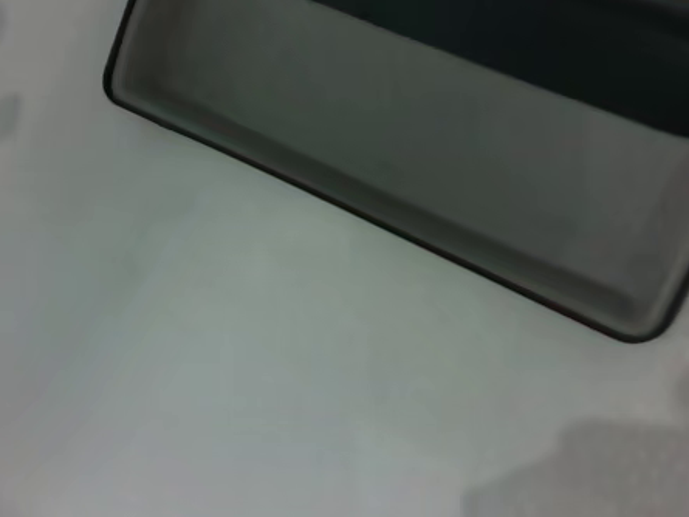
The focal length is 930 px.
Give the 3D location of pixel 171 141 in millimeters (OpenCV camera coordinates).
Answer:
(-49, -33, 263)

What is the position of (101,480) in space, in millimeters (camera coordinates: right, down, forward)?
(-71, 65, 271)

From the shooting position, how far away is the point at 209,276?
0.841 ft

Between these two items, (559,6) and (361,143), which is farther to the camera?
(361,143)

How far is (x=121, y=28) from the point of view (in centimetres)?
25.2

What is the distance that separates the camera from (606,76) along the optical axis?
14.2 centimetres

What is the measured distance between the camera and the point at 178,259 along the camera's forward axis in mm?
261

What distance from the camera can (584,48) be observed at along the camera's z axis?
0.465 feet

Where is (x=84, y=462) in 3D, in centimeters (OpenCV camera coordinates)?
(-7.6, 6.0, 27.4)

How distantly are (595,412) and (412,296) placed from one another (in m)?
0.050

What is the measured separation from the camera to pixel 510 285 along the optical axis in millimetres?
219

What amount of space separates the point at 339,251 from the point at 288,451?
54 mm

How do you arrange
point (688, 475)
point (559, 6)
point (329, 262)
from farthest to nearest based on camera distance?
point (329, 262)
point (688, 475)
point (559, 6)

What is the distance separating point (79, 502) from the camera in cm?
27.4

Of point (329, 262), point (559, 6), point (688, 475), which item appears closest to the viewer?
point (559, 6)

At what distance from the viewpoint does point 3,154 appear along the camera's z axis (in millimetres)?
291

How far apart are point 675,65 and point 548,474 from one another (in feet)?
0.358

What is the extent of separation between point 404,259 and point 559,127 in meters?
0.048

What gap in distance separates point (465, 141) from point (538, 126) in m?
0.017

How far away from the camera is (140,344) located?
0.873 ft

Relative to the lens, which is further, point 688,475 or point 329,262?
point 329,262

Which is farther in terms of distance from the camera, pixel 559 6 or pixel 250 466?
pixel 250 466

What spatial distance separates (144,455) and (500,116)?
136mm
